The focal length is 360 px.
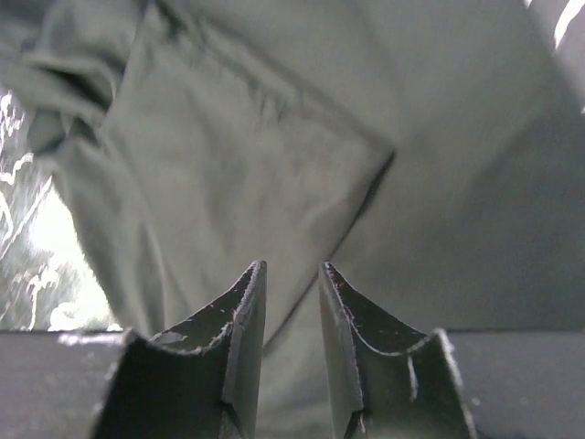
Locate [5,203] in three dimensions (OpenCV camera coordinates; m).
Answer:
(-0.235, -0.016, 0.286)

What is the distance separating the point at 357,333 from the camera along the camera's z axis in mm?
78

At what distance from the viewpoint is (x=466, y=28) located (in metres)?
0.144

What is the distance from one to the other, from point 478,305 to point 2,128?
0.341 meters

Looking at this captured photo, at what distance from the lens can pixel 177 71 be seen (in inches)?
7.80

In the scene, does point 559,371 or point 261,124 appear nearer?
point 559,371

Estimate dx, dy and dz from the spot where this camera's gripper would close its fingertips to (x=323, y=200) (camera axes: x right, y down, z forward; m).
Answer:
(0.016, -0.031, 0.034)

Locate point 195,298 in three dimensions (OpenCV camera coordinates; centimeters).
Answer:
(-6.5, 4.9, 23.1)

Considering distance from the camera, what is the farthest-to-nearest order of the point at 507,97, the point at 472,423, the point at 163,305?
the point at 163,305
the point at 507,97
the point at 472,423

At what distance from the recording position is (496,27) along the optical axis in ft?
0.460

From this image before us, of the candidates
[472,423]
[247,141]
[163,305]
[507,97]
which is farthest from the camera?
[163,305]

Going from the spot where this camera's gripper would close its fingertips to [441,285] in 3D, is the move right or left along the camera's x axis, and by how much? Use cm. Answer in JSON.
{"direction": "right", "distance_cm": 7.2}

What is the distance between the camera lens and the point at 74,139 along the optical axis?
223mm

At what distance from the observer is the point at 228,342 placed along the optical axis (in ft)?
0.237

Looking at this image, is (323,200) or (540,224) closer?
(540,224)

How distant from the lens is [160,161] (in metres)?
0.216

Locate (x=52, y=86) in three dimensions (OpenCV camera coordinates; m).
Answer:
(-0.162, -0.091, 0.235)

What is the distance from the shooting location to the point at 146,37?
0.639 ft

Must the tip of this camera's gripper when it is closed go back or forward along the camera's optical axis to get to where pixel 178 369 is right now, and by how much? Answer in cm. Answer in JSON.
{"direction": "back", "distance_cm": 10.4}

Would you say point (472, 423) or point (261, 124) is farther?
point (261, 124)

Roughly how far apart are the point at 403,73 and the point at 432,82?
13 millimetres

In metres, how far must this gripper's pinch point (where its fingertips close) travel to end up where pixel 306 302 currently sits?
0.058

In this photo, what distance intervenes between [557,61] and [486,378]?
0.153m

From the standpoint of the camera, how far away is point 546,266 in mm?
152

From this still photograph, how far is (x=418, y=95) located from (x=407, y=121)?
0.038 ft

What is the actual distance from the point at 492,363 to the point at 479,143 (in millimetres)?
142

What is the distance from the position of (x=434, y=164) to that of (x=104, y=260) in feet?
0.717
